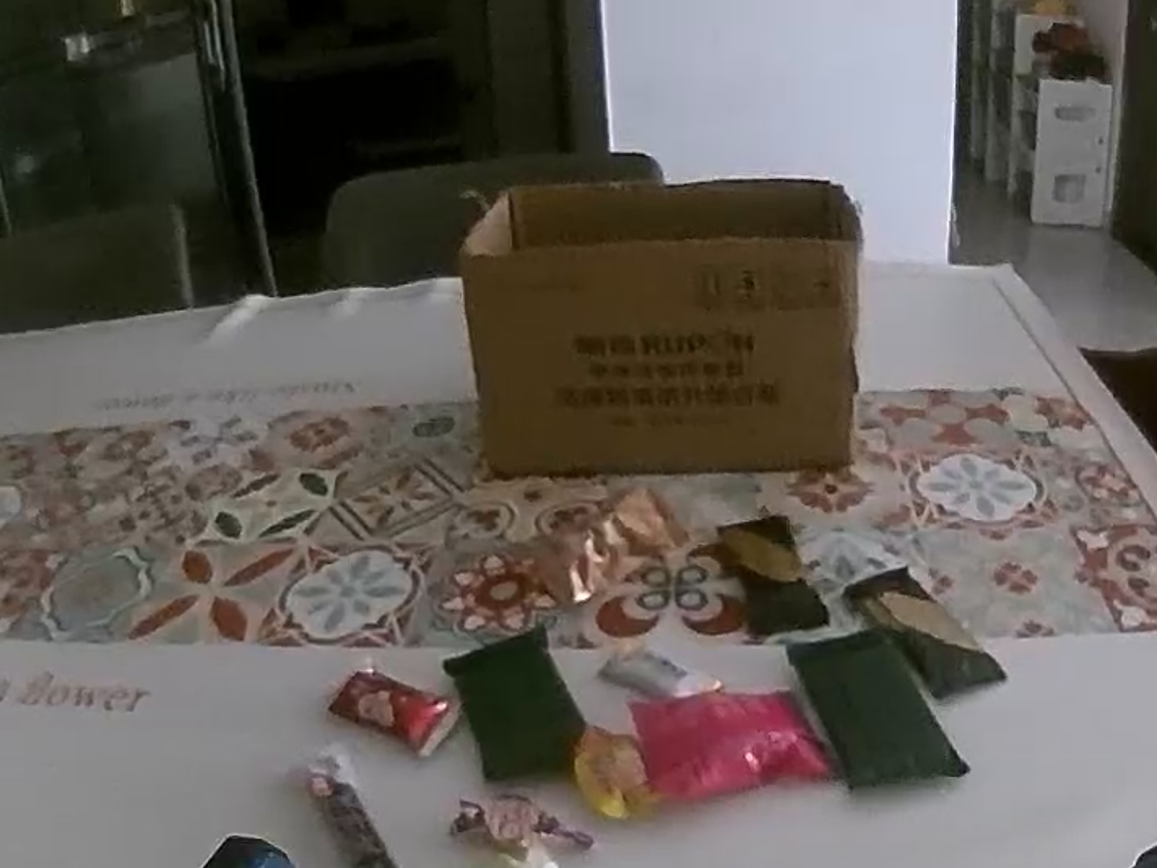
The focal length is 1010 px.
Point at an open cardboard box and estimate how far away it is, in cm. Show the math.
Position in the image: (663, 338)
Edges: (466, 332), (858, 325)
Span in pixels = √((858 − 466)² + (332 − 325)²) = 392 px
Real span ≈ 22.8 cm
Distance from the camera = focal length × real span ÷ span in pixels = 1010 × 22.8 ÷ 392 = 58.7 cm
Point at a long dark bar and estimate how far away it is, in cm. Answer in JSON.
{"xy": [358, 836], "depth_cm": 36.8}
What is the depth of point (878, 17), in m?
1.48
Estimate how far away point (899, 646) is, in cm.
46.8
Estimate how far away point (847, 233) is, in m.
0.60
